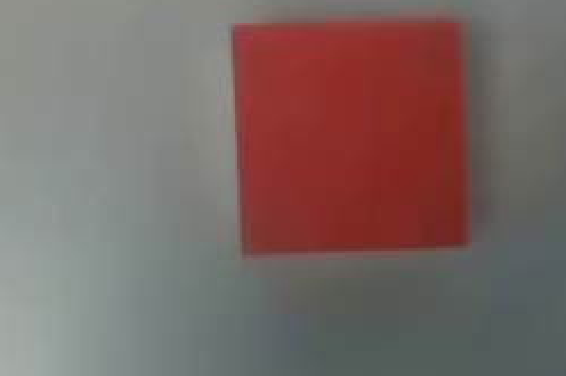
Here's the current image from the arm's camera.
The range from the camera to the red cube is 23.5 centimeters.
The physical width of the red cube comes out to 3.8 centimeters.
